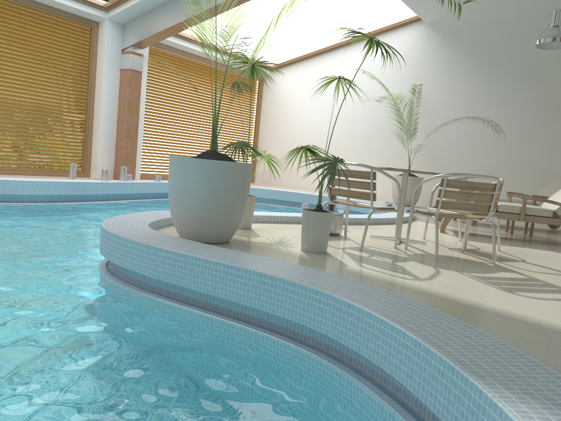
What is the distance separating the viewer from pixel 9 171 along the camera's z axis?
8.35 metres

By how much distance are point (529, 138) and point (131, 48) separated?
822cm

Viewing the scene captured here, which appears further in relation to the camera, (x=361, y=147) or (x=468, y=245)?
(x=361, y=147)

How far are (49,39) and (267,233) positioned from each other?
268 inches

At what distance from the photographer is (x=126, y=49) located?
952cm

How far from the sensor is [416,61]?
1129 centimetres

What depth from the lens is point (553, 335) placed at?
7.41ft

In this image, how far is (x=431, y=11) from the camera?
1045 centimetres

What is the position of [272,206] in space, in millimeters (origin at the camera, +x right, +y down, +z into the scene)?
(-167, -87, 10240)

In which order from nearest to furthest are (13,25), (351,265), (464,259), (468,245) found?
(351,265) < (464,259) < (468,245) < (13,25)

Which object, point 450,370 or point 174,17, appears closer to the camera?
point 450,370

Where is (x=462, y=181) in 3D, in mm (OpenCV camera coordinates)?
(1501, -238, 4015)

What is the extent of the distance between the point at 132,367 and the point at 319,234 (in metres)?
1.98

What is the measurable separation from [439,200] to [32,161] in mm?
7656

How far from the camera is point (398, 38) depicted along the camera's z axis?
1152 cm

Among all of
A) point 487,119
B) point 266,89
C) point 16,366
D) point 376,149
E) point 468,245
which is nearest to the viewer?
point 16,366

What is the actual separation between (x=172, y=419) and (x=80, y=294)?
5.20 ft

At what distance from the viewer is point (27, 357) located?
209 centimetres

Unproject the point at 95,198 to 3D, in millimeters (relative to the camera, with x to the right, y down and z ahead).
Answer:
(-3042, -194, 7993)

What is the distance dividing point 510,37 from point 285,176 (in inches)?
248

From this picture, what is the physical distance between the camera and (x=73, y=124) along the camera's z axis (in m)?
9.49

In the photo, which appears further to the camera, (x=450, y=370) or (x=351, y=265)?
(x=351, y=265)

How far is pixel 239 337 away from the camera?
256cm
